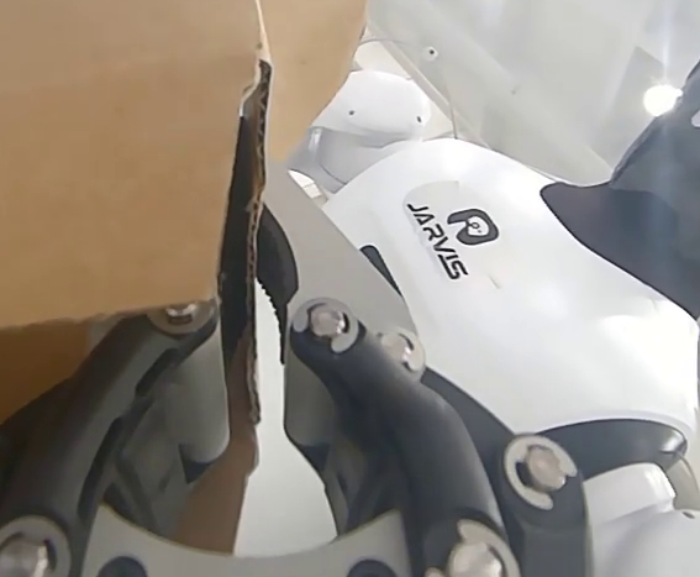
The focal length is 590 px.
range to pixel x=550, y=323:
42.1cm
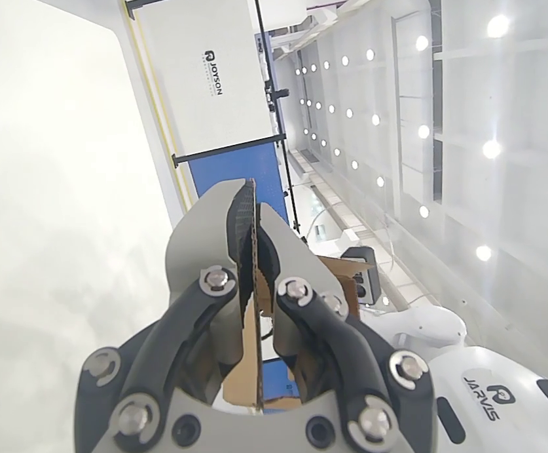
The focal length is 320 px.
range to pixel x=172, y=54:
280.2cm
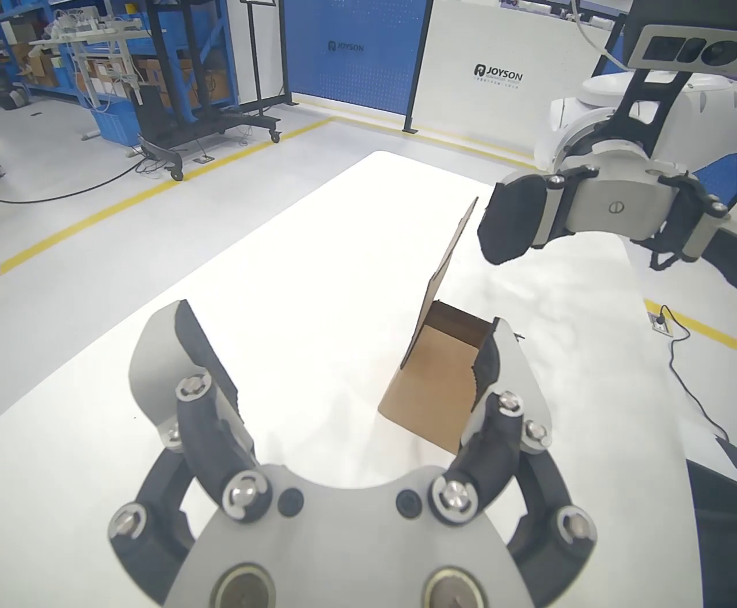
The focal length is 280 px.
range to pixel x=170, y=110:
194.0cm
